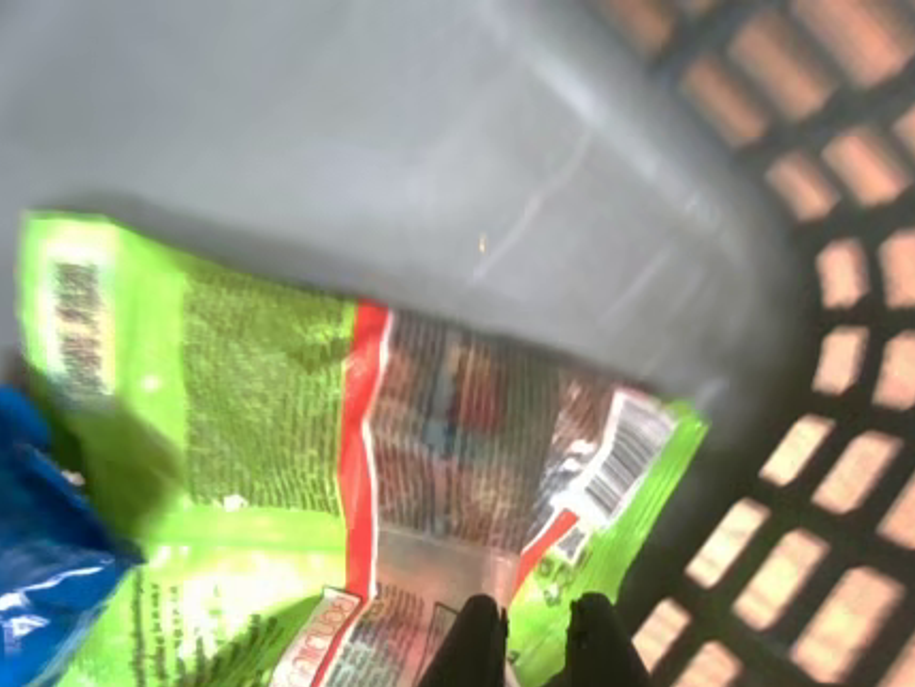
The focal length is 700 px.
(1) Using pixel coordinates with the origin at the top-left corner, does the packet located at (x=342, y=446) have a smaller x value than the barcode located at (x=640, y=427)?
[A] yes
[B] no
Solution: A
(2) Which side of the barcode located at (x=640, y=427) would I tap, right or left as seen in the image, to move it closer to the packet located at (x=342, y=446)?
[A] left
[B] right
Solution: B
